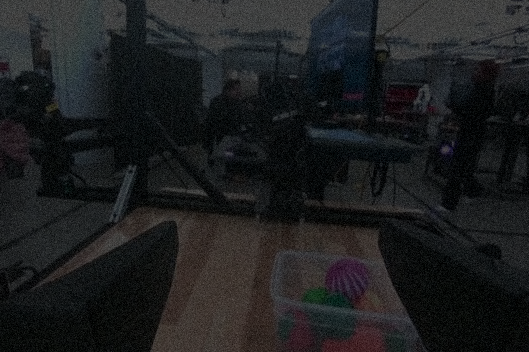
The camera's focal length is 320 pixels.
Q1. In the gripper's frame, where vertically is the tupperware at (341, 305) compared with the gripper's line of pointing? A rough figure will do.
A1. down by 20 cm

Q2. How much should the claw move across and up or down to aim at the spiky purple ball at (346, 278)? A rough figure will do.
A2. right by 11 cm; down by 20 cm

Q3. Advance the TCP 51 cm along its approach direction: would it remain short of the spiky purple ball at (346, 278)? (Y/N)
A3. N

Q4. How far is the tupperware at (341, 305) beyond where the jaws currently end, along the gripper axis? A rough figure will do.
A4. ~19 cm

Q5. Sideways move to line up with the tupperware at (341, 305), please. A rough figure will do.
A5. right by 9 cm

